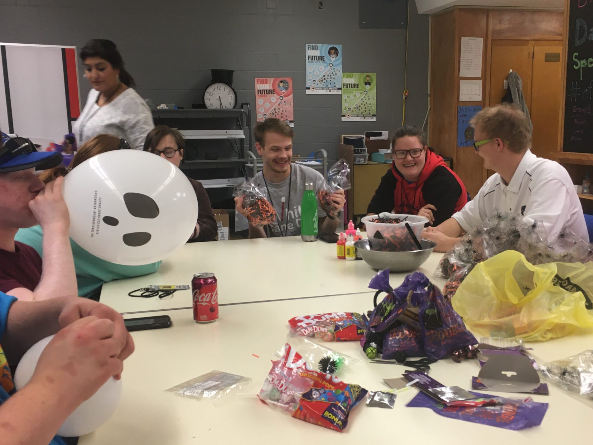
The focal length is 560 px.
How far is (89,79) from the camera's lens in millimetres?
3353

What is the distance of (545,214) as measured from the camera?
2306 millimetres

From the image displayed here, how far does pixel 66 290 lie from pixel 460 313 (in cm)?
103

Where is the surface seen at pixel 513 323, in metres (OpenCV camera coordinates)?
(0.55, 0.26, 1.39)

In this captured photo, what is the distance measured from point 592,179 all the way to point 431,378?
3843 mm

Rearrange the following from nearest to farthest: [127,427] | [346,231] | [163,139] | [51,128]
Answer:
[127,427] < [346,231] < [163,139] < [51,128]

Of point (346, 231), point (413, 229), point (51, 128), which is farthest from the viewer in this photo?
point (51, 128)

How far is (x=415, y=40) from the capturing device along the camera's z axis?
6.33 meters

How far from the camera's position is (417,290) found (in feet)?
4.27

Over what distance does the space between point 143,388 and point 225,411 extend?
216mm

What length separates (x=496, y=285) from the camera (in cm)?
148

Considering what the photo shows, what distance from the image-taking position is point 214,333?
59.2 inches

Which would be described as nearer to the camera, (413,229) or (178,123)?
(413,229)

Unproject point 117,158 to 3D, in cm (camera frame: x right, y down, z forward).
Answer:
(-56, -20, 180)

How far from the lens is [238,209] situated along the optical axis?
9.06ft

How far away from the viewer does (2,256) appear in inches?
61.0

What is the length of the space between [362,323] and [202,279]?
0.46 meters

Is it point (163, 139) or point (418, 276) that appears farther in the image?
point (163, 139)

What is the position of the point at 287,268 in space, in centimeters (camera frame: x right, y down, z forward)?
(-3, 18, 220)

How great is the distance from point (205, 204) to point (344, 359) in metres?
2.03

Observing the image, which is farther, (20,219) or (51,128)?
(51,128)

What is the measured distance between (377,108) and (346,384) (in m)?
5.53

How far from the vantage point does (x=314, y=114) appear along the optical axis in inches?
245
